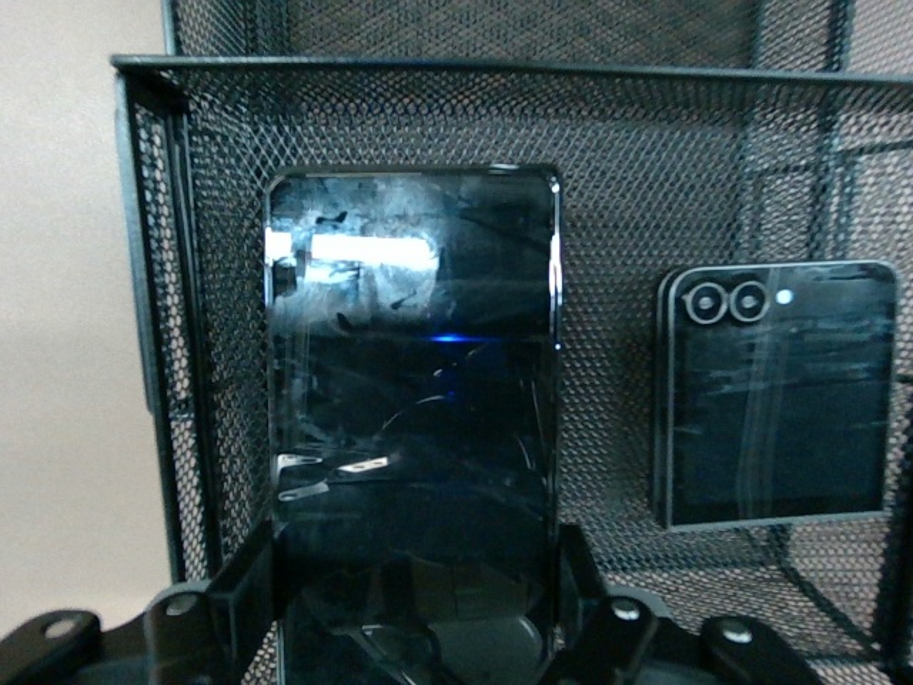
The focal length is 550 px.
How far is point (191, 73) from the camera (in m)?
0.13
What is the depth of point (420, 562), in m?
0.14
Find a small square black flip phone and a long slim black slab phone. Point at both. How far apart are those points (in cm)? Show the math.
Small square black flip phone: at (778, 393), depth ≈ 16.5 cm
Long slim black slab phone: at (414, 428), depth ≈ 13.3 cm
Difference across the image ≈ 10.7 cm
Depth difference = 16.5 − 13.3 = 3.2 cm
Distance = √(difference across the image² + depth difference²) = √(10.7² + 3.2²) = 11.2 cm
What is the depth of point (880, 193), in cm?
20.5
